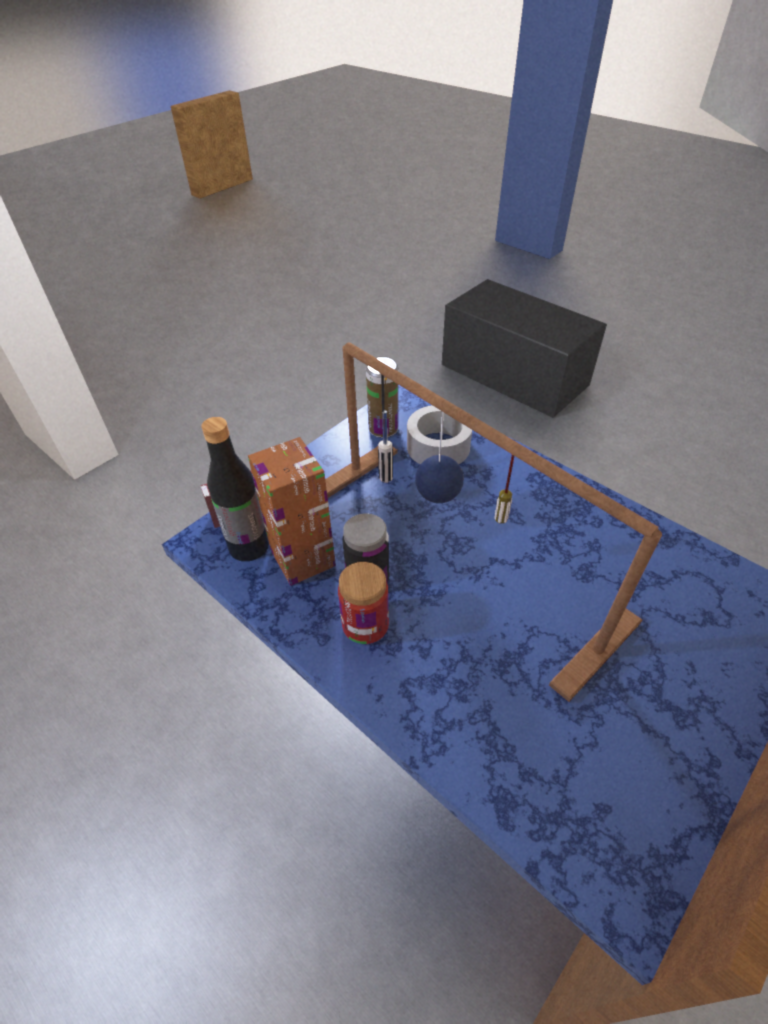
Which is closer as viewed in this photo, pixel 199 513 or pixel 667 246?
pixel 199 513

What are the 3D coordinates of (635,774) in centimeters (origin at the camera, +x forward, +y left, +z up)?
(66.9, -27.9, -29.1)

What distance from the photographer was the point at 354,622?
2.444 feet

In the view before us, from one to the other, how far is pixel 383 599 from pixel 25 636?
1.237 m

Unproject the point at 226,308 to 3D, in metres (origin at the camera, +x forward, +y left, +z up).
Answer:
(2.642, 0.689, 0.890)

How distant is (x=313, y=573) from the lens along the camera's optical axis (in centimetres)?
85.7

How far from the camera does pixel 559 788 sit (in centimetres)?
66.1

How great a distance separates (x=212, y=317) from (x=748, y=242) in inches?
103.28

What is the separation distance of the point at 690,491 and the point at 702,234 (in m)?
1.939

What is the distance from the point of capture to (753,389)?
2.185 meters

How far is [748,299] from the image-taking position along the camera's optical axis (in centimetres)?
261.9

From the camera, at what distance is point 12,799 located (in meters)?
1.271

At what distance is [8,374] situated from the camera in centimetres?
170.1

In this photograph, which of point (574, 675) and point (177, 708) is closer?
point (574, 675)

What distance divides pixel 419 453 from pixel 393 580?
0.809ft

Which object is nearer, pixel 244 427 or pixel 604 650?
pixel 604 650

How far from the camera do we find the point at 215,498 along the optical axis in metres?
0.790
